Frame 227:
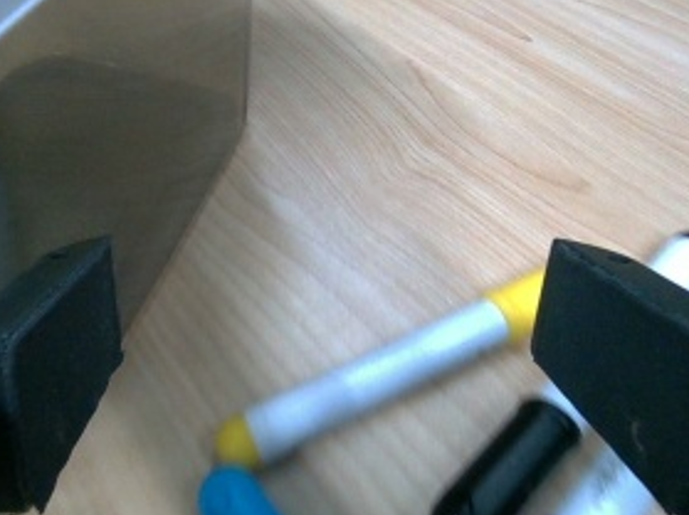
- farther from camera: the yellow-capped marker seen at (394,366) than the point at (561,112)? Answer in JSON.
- {"value": false}
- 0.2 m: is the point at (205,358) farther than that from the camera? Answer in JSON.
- {"value": false}
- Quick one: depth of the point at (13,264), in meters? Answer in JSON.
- {"value_m": 0.099}
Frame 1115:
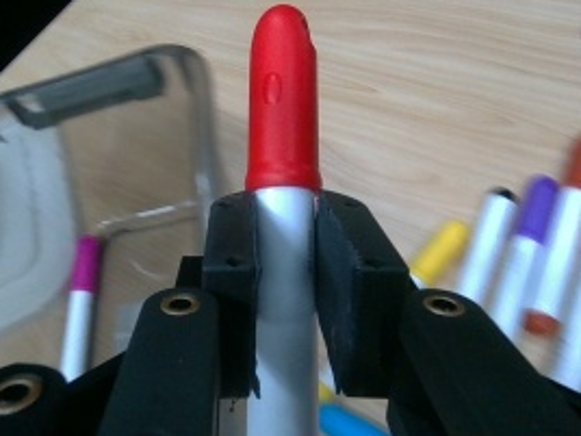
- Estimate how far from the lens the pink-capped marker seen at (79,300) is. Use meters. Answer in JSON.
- {"value_m": 0.313}
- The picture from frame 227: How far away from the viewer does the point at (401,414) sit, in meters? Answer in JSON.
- {"value_m": 0.162}
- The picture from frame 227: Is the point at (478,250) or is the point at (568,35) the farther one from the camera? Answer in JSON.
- {"value": "point at (568,35)"}
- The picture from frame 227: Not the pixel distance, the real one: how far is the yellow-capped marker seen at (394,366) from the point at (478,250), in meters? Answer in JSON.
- {"value_m": 0.063}
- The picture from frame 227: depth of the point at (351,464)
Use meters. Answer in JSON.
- {"value_m": 0.153}
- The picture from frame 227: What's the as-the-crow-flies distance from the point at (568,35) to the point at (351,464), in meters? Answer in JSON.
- {"value_m": 0.232}
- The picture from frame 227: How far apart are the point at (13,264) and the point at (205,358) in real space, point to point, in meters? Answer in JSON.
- {"value_m": 0.077}
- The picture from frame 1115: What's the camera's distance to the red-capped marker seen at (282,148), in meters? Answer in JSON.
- {"value_m": 0.104}
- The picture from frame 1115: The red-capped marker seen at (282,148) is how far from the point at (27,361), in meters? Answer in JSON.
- {"value_m": 0.305}
